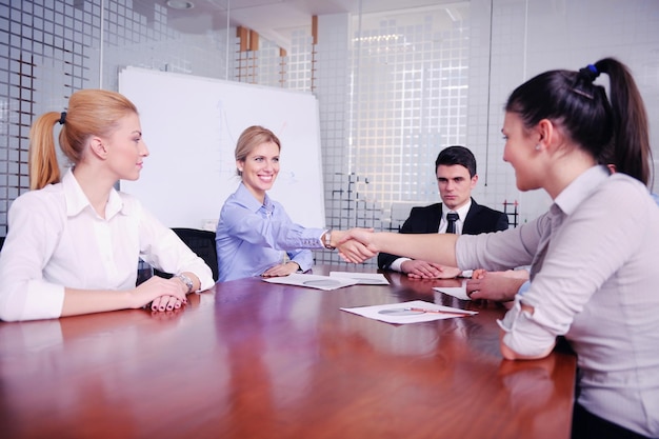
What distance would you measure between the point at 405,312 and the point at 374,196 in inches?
136

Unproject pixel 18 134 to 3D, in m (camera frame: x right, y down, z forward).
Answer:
(-2.03, -0.56, 3.30)

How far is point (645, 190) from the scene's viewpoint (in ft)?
3.83

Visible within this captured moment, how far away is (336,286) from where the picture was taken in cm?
203

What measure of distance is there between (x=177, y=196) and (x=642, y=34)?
12.9 feet

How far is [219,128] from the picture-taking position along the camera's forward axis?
14.0 feet

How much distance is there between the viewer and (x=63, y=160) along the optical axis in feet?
6.59

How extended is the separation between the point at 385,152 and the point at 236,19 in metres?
2.03

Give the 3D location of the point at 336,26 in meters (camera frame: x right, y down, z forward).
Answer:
(0.07, -1.92, 5.02)

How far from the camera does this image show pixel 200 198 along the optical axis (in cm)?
414

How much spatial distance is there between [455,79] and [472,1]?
0.67 meters

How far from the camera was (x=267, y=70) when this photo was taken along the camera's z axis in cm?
514

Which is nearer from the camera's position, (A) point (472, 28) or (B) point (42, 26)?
(B) point (42, 26)

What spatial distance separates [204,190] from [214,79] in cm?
96

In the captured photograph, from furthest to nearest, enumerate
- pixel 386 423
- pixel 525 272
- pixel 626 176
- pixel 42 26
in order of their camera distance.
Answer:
1. pixel 42 26
2. pixel 525 272
3. pixel 626 176
4. pixel 386 423

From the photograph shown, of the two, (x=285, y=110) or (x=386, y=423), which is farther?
(x=285, y=110)

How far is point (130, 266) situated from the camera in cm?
194

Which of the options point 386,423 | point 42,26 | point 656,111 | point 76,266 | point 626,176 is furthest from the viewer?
point 656,111

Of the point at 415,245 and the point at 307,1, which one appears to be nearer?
the point at 415,245

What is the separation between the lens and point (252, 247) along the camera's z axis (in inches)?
111

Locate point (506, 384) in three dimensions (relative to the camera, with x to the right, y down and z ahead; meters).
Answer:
(0.33, 0.31, 0.94)

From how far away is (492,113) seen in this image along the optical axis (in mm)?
4438

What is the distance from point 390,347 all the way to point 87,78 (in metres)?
3.48
